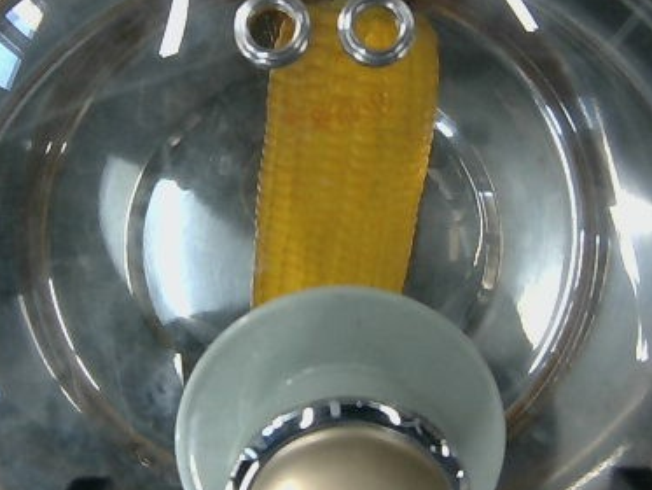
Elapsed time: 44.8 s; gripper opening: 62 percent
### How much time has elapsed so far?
44.8 seconds

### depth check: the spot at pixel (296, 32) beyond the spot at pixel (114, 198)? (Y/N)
N.

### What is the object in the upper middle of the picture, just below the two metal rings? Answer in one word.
Corn

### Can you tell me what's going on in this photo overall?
The camera looks down on a shiny, round, transparent or reflective surface with a yellow ear of corn lying on it. Two silver rings show at the top edge, and a pale round piece with a gold-coloured knob sits at the bottom. Bright reflections are scattered across the scene.

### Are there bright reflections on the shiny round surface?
Yes, there are several bright reflections on it.

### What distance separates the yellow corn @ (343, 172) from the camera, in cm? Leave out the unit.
22.8

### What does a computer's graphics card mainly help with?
Drawing images on the screen

